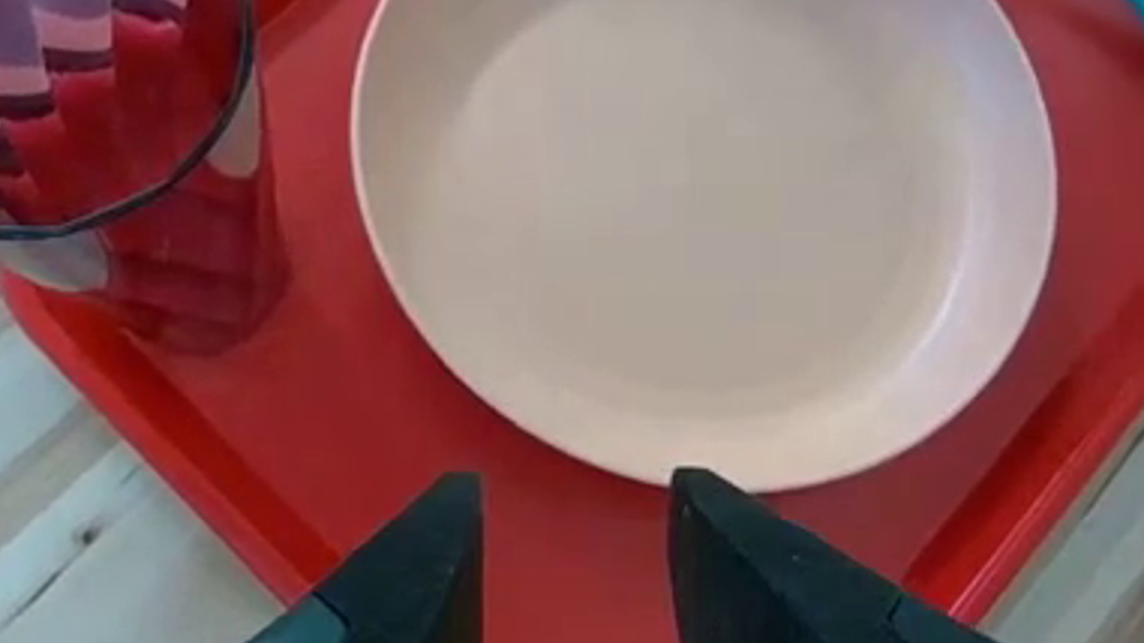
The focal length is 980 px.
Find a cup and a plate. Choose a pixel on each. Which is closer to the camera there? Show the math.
Cup: pixel (28, 25), depth ≈ 24.3 cm
Plate: pixel (704, 139), depth ≈ 37.3 cm
Depths: 24.3 < 37.3
Answer: cup
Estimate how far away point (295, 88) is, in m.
0.371
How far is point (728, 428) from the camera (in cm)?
34.2
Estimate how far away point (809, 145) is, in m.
0.375
